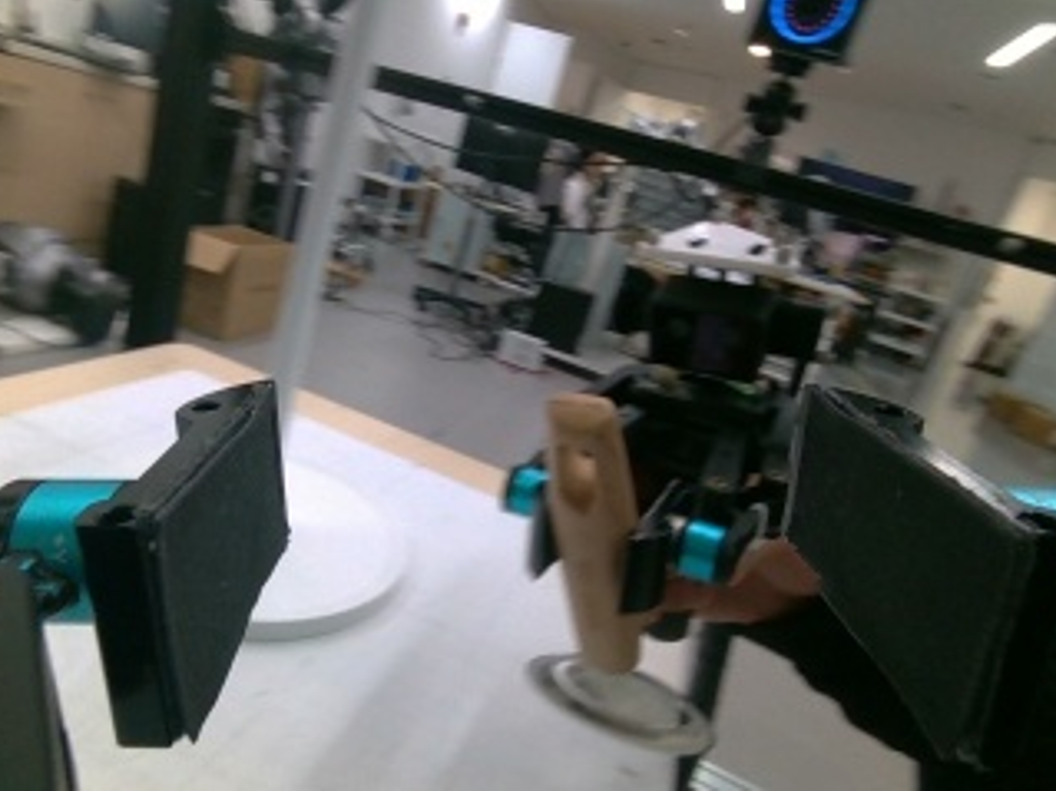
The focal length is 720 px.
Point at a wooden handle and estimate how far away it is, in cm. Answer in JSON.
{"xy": [587, 458], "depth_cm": 16.5}
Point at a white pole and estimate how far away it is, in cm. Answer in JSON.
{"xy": [352, 71], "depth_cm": 36.9}
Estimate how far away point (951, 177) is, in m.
4.408
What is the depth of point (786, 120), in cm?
93.7
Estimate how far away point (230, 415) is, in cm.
8.6
